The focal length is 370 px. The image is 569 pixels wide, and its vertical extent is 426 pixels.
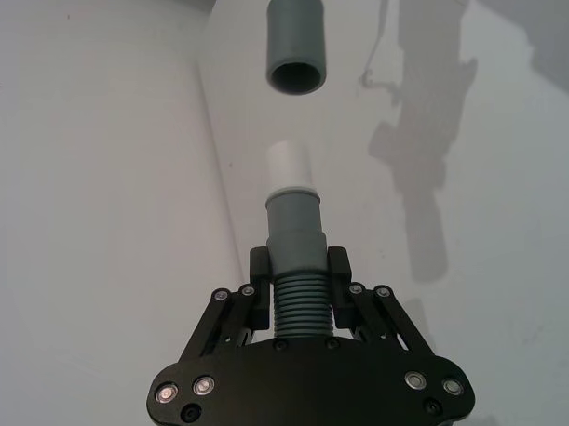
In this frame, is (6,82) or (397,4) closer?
(397,4)

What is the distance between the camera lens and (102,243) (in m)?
0.433

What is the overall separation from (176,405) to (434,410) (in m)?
0.063

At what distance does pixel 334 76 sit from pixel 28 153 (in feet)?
1.224

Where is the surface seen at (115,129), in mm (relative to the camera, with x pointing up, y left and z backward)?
(121, 245, -529)

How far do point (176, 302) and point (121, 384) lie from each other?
0.343 ft

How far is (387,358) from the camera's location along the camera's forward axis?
3.94 inches

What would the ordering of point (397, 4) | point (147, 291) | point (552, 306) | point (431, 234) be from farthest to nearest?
point (147, 291), point (397, 4), point (431, 234), point (552, 306)

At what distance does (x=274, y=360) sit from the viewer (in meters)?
0.101

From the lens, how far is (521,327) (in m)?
0.185

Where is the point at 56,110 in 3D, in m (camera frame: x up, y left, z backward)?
(0.139, 0.308, -0.493)

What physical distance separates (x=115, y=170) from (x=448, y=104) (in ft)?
1.363

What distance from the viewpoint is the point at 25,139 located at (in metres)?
0.448

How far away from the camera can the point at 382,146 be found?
291mm

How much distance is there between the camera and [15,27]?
20.40 inches

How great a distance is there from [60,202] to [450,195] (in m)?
0.417

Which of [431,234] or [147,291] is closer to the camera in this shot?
[431,234]

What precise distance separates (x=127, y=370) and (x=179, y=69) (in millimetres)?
504

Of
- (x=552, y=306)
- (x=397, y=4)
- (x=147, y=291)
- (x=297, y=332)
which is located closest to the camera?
(x=297, y=332)

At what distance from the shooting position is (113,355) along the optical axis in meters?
0.389

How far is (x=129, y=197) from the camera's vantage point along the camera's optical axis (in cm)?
48.0

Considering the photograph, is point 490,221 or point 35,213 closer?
point 490,221

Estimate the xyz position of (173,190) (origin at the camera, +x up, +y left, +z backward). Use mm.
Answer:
(33, 160, -529)
